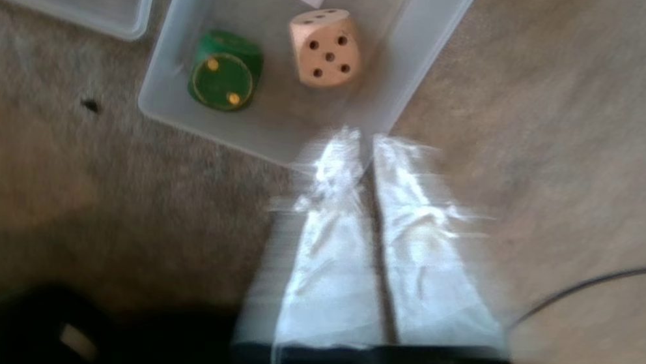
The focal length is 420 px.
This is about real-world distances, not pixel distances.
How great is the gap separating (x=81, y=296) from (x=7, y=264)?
84mm

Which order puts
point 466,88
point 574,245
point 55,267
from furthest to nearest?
point 574,245 → point 55,267 → point 466,88

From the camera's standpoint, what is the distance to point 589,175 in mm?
502

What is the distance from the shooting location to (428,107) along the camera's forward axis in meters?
0.420

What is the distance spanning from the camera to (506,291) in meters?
0.604

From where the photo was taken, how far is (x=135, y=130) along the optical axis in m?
0.399

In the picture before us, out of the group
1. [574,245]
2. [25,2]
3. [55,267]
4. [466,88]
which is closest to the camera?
[25,2]

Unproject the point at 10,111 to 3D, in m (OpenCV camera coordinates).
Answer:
(-0.281, -0.063, 0.376)

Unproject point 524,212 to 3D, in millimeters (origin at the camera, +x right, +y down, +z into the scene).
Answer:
(252, 38, 519)

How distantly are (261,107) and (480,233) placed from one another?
0.321 metres

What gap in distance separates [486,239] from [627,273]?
10.56 inches

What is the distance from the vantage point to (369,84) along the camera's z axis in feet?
1.254

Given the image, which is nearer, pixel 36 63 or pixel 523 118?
pixel 36 63

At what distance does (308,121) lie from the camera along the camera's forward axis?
408 mm

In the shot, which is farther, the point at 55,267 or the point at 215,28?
the point at 55,267

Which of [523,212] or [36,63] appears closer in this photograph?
[36,63]

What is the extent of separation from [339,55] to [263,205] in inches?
7.93

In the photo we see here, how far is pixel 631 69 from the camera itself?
1.415 ft

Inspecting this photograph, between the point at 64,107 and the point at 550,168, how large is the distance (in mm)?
516

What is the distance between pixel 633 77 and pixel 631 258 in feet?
0.987

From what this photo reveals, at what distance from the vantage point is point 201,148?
416 mm

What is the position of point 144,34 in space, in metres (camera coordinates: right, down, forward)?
(-0.152, -0.125, 0.354)

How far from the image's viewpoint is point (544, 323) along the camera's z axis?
0.662m
